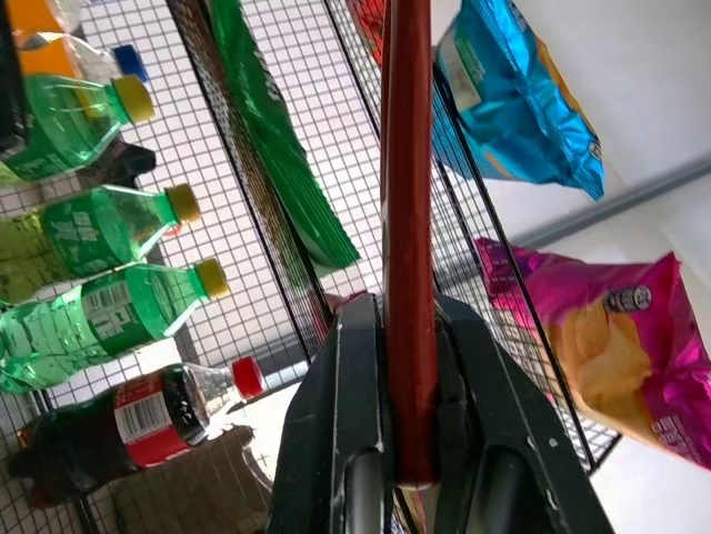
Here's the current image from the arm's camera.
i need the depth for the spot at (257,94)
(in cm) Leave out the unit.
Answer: 18.3
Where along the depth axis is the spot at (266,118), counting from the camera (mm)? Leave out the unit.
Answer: 182
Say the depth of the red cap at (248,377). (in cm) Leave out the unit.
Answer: 30.3
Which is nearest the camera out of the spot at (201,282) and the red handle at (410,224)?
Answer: red handle at (410,224)
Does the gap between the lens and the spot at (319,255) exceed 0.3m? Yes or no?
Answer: no
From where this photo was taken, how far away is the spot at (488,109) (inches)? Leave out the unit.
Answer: 10.3
